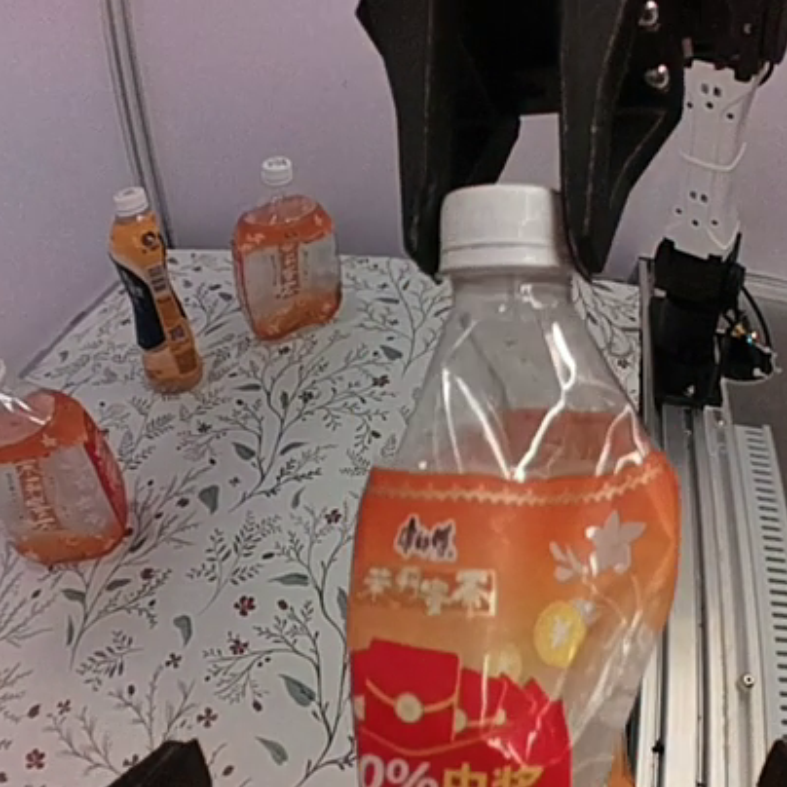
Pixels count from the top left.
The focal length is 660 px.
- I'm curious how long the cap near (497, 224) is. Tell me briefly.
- End to end, the cap near (497, 224) spans about 0.9 in.
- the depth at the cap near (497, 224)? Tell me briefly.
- The depth of the cap near (497, 224) is 4.8 in.
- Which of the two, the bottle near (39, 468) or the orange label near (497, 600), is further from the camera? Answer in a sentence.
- Of the bottle near (39, 468) and the orange label near (497, 600), the camera is farther from the bottle.
